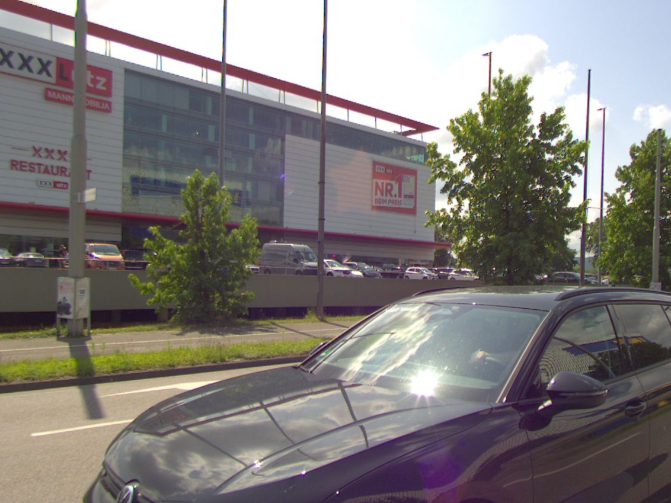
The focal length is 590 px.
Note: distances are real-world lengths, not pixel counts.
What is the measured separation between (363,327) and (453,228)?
79.9 feet

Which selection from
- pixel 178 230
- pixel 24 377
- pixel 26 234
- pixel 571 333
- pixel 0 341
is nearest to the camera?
pixel 571 333

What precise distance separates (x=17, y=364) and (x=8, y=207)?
58.1 meters

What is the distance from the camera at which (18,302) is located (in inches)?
695

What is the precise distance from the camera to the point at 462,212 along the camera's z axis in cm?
2658

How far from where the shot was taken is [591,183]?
28.9m

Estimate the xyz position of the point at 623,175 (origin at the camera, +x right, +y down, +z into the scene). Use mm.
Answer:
(18373, -4641, 37197)

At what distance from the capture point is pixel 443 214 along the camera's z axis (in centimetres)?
2705

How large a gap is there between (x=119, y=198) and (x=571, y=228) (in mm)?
59463

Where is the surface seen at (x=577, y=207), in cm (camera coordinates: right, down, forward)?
(974, -168, 2351)

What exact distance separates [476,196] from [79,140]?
1738 centimetres

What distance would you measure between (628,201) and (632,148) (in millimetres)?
3627

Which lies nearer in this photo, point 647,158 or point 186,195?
point 186,195

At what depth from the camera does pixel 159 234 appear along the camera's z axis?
16.6m

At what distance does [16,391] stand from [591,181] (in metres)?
27.2

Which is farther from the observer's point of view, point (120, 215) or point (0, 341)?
point (120, 215)

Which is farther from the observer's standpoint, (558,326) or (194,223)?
(194,223)

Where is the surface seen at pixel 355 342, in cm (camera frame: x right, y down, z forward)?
(13, 56, 376)

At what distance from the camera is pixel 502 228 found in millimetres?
25680

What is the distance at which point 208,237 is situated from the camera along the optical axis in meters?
17.0

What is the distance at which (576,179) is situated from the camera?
25.8 m

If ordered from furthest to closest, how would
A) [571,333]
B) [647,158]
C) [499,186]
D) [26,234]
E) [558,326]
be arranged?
1. [26,234]
2. [647,158]
3. [499,186]
4. [571,333]
5. [558,326]

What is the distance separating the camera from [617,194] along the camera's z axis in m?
35.4
